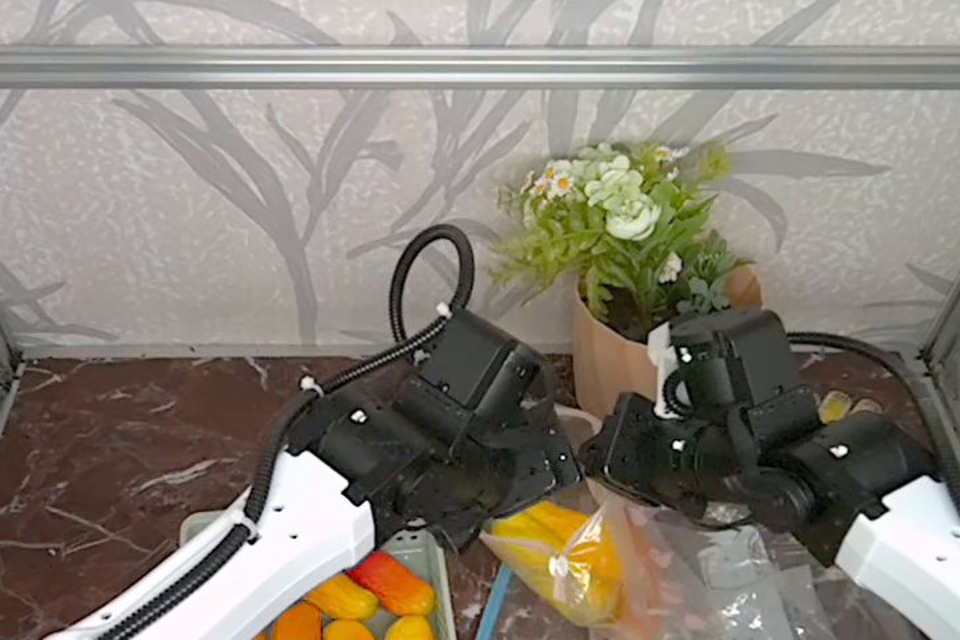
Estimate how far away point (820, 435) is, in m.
0.569
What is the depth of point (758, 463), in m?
0.590
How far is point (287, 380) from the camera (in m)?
1.206
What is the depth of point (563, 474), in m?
0.701
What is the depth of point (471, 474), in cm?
62.8
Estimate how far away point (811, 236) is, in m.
1.149
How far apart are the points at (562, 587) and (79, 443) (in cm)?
66.5
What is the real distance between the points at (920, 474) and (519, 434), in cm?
26.1
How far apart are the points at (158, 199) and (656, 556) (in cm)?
66.6
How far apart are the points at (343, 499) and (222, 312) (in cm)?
76.7
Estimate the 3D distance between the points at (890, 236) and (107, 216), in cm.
90.7
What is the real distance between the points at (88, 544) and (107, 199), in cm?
38.4
